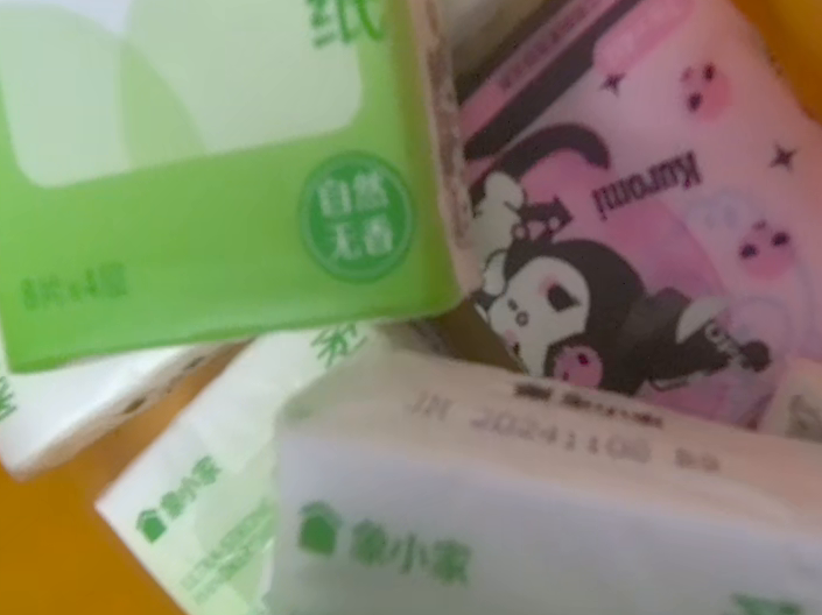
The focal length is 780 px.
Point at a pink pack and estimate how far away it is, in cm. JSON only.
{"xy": [690, 245], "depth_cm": 10.2}
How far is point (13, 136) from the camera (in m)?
0.086
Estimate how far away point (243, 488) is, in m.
0.115
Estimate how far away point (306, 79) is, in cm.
8.1
